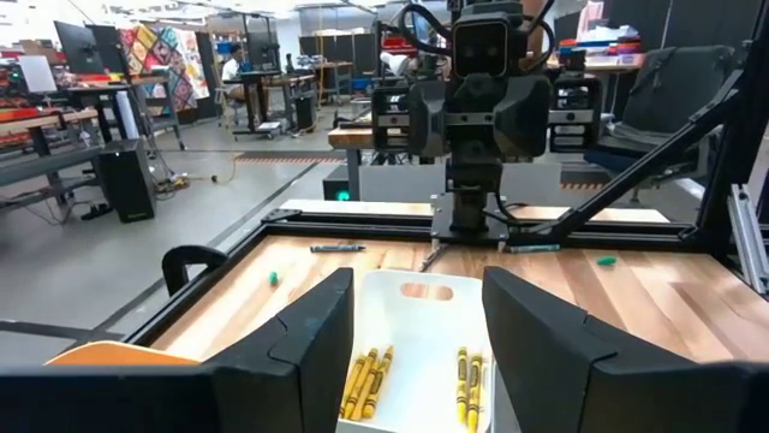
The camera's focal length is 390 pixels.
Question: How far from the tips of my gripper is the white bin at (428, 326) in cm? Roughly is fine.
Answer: 35 cm

